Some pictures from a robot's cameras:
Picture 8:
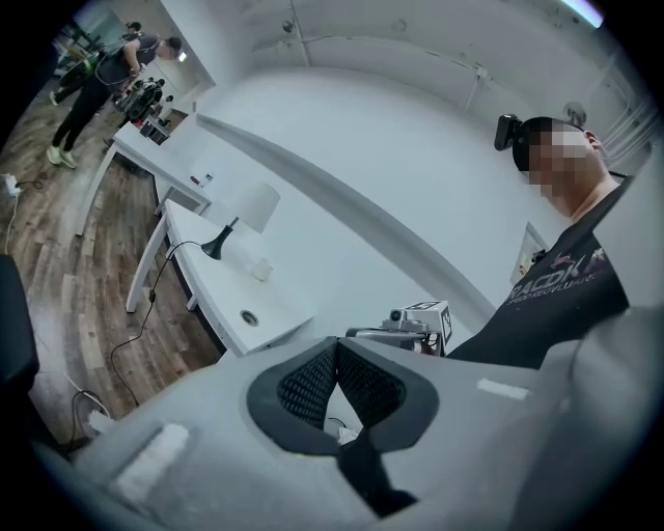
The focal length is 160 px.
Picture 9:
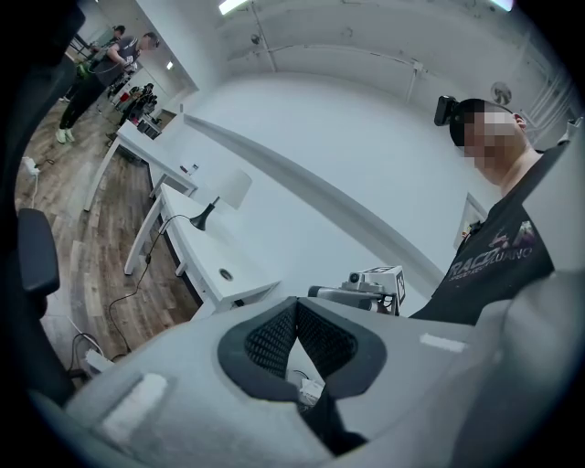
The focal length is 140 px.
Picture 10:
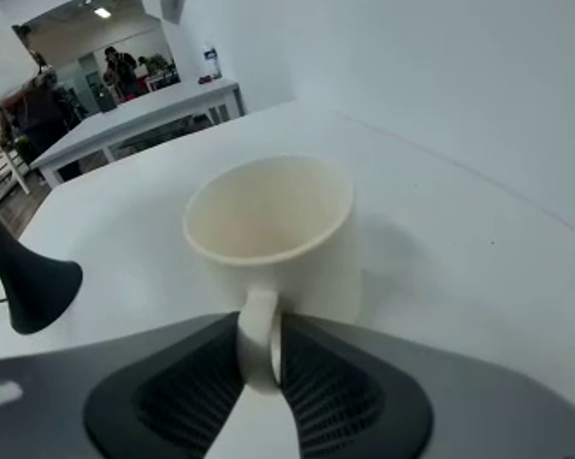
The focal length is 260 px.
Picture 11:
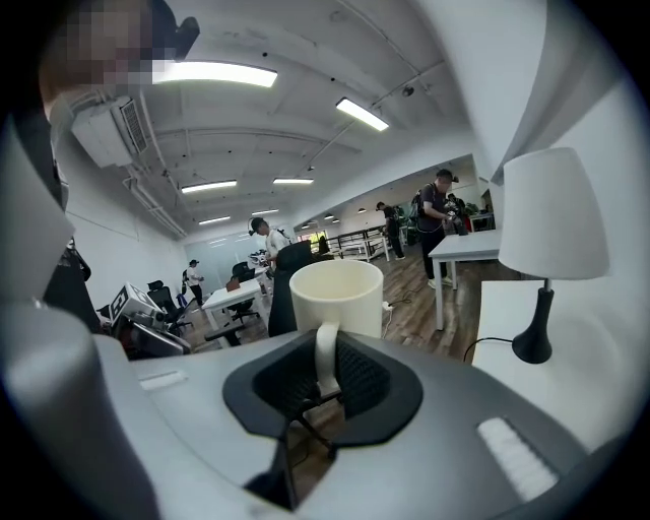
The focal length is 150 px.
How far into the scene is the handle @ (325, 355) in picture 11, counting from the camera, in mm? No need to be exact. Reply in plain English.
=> It's roughly 95 mm from the lens.
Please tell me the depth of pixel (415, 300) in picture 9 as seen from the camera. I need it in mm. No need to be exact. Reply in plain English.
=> Estimated at 704 mm.
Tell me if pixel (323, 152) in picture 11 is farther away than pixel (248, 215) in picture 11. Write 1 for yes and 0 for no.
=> 0
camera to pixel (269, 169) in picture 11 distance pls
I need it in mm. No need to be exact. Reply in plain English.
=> 4103 mm, roughly.
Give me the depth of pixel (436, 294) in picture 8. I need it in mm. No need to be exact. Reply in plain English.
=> Close to 829 mm.
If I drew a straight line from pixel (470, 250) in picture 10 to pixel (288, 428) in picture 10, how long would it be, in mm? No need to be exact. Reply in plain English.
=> About 176 mm apart.
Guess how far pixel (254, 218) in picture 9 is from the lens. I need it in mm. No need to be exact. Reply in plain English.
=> Somewhere near 1100 mm.
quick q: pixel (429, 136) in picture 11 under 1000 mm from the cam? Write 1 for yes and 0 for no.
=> 0
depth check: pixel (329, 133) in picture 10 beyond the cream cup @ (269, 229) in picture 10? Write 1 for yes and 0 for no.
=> 1
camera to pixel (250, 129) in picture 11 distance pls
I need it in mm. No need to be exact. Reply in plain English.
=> Depth: 2200 mm.
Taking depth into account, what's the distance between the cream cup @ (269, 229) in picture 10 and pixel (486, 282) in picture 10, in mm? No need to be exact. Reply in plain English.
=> About 156 mm, straight-line.
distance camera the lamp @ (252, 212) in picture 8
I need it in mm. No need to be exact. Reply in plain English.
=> Maybe 522 mm.
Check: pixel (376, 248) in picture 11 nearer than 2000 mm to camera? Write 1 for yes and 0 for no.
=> 0
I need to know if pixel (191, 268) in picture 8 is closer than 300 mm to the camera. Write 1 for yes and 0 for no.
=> 0
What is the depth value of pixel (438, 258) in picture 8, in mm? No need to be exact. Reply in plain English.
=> 788 mm from the camera.
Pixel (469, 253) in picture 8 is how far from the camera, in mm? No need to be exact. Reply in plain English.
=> Approximately 714 mm.
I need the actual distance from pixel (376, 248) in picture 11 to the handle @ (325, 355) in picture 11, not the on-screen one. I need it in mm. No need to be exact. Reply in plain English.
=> I'd say 4961 mm.
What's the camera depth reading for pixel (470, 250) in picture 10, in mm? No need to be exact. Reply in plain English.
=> 185 mm or so.
